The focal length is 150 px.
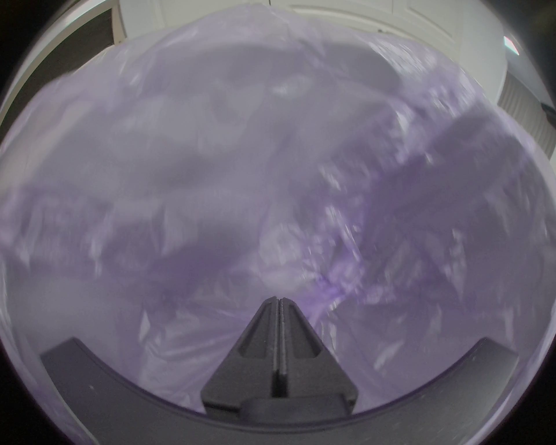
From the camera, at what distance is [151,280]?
17.2 centimetres

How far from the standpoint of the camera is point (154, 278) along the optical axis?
6.76 inches

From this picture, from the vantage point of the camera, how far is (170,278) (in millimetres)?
172

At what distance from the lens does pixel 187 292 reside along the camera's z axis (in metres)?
0.172

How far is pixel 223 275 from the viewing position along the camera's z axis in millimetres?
174

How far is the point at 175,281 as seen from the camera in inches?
6.77

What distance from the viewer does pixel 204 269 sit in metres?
0.174
